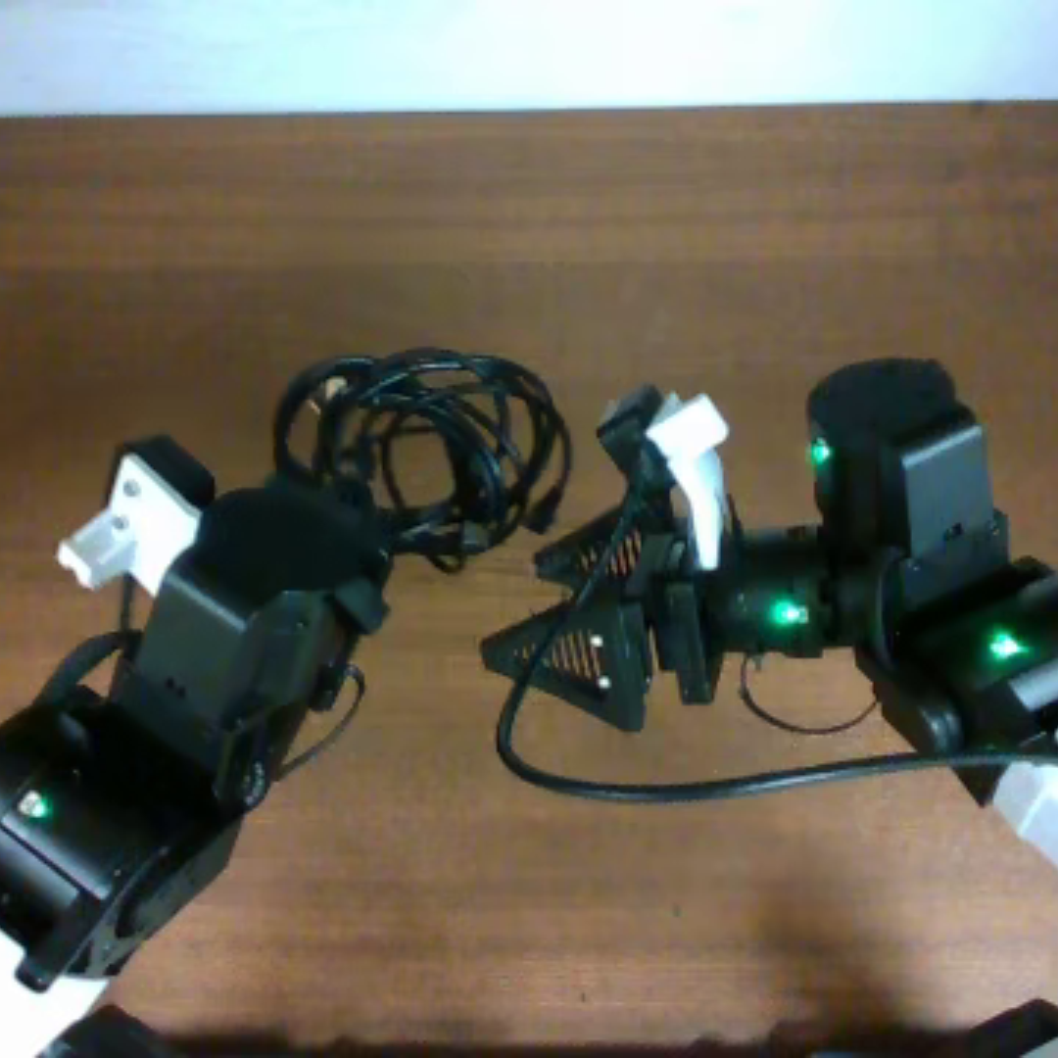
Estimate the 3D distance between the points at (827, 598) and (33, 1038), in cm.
35.9
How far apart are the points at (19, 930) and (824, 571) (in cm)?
34.9
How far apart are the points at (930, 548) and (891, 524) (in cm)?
1.7
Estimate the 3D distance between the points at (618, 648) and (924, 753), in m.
0.131
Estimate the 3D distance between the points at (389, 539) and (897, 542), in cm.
20.8
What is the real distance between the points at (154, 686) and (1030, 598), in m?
0.334
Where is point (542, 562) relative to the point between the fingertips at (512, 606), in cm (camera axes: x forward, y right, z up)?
4.0, 1.6, 2.0
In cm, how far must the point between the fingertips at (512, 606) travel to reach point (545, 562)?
4.8
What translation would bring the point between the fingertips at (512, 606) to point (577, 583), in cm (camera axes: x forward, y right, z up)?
3.9, 3.4, 1.0
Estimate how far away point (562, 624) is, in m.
0.579
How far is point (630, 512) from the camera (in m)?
0.670
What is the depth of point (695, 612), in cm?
57.0
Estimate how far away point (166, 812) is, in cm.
44.8
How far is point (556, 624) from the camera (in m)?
0.581
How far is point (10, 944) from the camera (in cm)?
42.7
